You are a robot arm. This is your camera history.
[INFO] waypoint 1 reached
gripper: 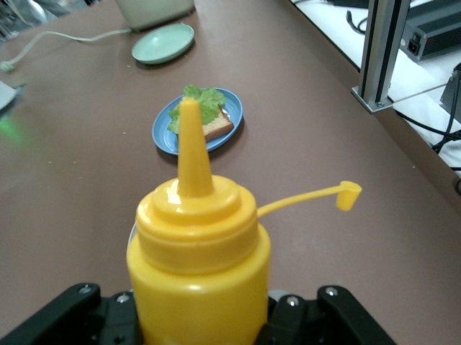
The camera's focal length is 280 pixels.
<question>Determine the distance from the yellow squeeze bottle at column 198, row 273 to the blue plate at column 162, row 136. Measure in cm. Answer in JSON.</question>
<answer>{"result_cm": 54.0}</answer>
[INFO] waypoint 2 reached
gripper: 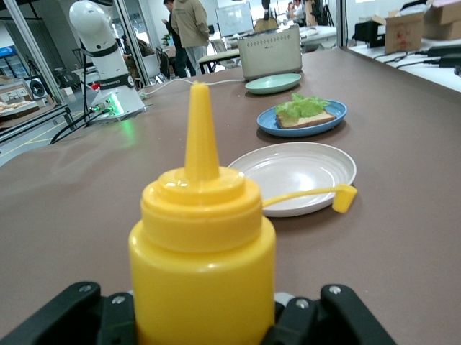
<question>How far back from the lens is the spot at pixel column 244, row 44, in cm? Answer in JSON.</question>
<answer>{"result_cm": 112.5}</answer>
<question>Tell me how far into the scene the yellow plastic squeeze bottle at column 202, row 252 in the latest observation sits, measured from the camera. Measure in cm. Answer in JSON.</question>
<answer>{"result_cm": 8.2}</answer>
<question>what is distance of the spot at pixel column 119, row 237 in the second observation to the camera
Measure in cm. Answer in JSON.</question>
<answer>{"result_cm": 40.3}</answer>
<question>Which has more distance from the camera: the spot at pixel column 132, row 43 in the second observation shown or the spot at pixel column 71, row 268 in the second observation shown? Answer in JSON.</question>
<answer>{"result": "spot at pixel column 132, row 43 in the second observation shown"}</answer>
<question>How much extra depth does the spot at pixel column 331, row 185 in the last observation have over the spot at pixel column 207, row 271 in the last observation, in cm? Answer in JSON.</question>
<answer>{"result_cm": 32.0}</answer>
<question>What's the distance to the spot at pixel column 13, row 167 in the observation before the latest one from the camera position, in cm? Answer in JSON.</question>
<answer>{"result_cm": 69.0}</answer>
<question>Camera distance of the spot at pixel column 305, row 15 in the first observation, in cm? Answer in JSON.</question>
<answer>{"result_cm": 79.8}</answer>
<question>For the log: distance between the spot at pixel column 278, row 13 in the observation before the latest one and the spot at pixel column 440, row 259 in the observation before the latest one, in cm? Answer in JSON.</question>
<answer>{"result_cm": 78.1}</answer>
